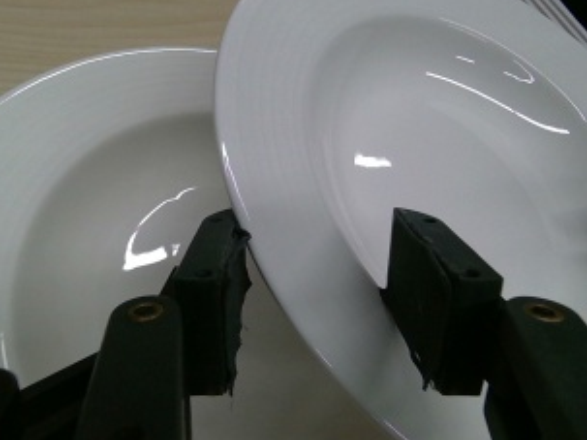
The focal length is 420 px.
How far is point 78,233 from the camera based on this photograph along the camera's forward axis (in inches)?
5.62

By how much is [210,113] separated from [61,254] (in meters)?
0.080

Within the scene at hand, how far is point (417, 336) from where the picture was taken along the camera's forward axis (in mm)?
84

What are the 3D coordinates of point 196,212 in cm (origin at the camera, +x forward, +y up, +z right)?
(17.7, 0.3, -4.1)

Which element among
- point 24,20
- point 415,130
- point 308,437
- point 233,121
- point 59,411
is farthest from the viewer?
point 24,20

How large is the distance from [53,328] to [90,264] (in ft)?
0.085

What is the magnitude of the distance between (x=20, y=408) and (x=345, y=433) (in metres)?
0.123

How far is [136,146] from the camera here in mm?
162

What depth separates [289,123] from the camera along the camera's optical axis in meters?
0.114

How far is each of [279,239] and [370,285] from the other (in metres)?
0.024

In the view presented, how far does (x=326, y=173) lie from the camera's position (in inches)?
5.21

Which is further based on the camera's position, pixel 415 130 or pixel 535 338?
pixel 415 130

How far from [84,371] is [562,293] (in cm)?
17.5

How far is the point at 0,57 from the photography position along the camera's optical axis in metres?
0.198

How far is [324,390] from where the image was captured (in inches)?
6.35

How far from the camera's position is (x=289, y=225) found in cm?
9.8

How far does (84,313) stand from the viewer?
0.136 m

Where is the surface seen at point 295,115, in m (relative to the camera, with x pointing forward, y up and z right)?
(0.118, 0.029, 0.000)

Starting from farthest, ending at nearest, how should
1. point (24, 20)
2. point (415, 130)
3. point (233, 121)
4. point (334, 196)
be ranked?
point (24, 20), point (415, 130), point (334, 196), point (233, 121)

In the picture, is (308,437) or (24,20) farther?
(24,20)

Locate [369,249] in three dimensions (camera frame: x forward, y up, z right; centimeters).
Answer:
(13.5, -0.9, 2.4)

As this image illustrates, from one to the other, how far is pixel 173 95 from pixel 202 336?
0.400 feet

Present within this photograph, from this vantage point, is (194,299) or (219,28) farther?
(219,28)
